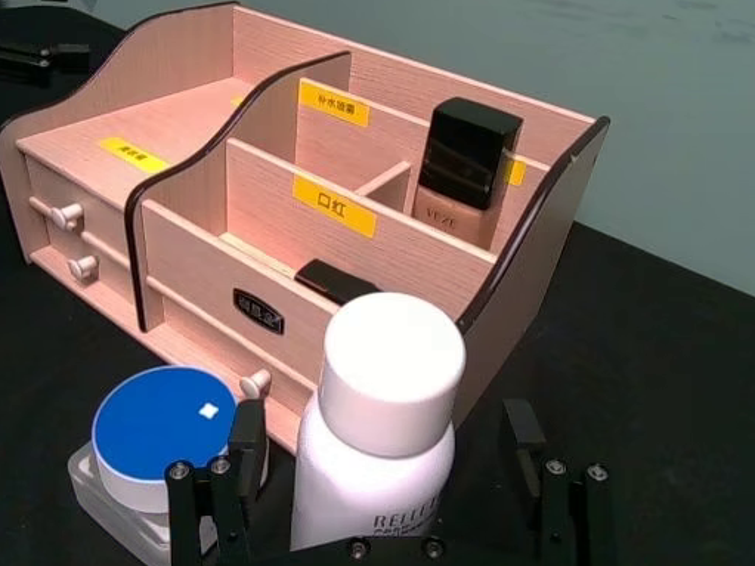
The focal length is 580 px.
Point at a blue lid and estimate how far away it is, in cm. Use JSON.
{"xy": [164, 416], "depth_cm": 22.1}
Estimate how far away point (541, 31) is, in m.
0.46
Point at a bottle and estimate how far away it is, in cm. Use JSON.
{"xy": [376, 435], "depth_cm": 13.8}
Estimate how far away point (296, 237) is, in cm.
30.6
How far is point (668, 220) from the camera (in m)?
0.46
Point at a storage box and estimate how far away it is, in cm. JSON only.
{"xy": [240, 147], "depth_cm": 30.6}
